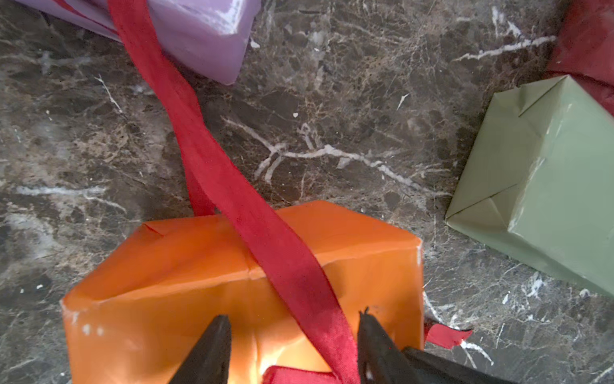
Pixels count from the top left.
- nearer to lens (point (x=339, y=310) / point (x=42, y=206)): point (x=339, y=310)
- nearer to lens (point (x=520, y=327) / point (x=386, y=207)): point (x=386, y=207)
- nearer to lens (point (x=365, y=201) / point (x=97, y=161)): point (x=97, y=161)
- point (x=152, y=289) z distance from camera: 0.091 m
